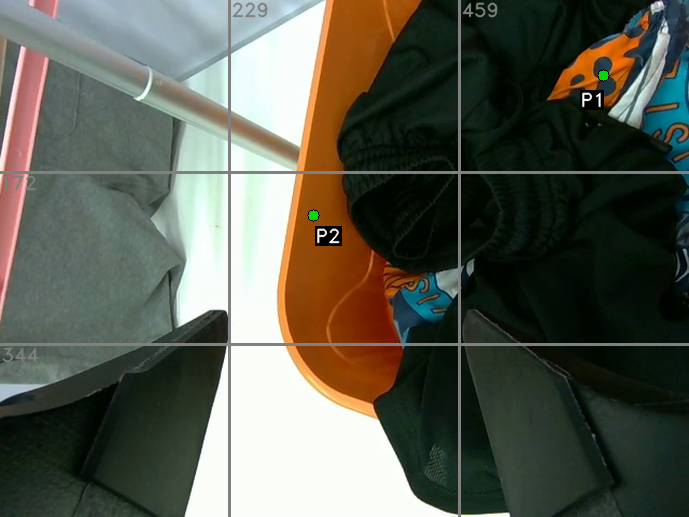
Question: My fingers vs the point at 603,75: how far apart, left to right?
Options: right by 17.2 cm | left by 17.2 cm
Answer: right by 17.2 cm

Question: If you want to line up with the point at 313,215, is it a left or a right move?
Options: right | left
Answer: left

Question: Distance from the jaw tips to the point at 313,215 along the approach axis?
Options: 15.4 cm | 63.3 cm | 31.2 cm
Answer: 15.4 cm

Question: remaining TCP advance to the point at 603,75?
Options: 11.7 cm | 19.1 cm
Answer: 19.1 cm

